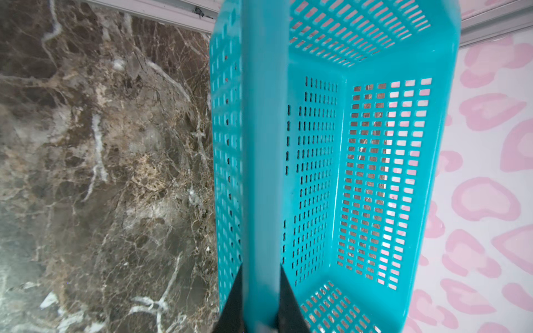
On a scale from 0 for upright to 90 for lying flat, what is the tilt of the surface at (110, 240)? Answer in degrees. around 90 deg
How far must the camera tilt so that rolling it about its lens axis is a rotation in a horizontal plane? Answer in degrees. around 35 deg
